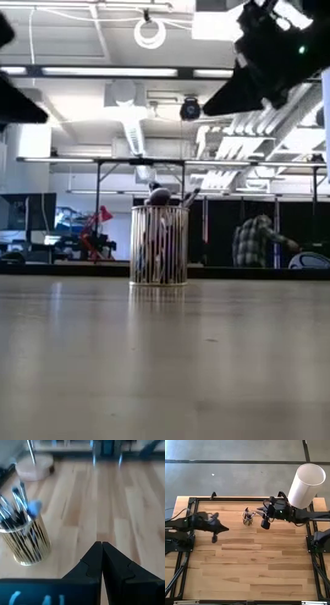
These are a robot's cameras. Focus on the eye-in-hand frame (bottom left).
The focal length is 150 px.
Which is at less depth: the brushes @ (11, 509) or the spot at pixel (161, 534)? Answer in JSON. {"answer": "brushes @ (11, 509)"}
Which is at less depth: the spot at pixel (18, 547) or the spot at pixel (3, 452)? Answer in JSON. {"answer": "spot at pixel (18, 547)"}
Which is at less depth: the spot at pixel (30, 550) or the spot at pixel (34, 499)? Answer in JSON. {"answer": "spot at pixel (30, 550)"}
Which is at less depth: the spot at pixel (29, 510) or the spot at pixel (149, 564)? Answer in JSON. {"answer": "spot at pixel (29, 510)"}
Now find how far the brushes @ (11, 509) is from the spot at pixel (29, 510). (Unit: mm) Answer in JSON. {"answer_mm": 42}
